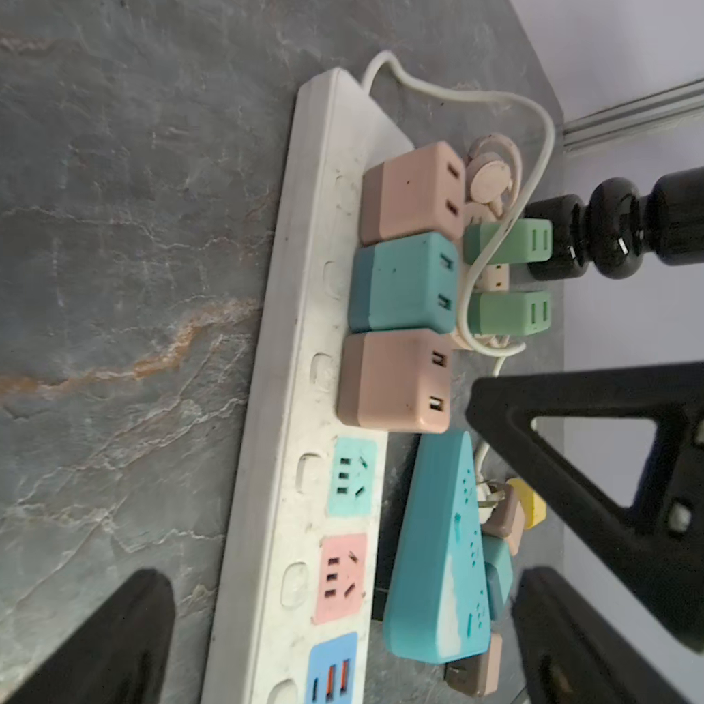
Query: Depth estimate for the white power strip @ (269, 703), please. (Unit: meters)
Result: approx. 0.175 m
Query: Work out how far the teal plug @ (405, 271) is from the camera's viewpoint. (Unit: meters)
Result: approx. 0.206 m
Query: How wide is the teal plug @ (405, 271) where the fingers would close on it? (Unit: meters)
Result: approx. 0.049 m
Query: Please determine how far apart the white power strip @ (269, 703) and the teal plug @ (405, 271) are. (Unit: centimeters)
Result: approx. 17.0 cm
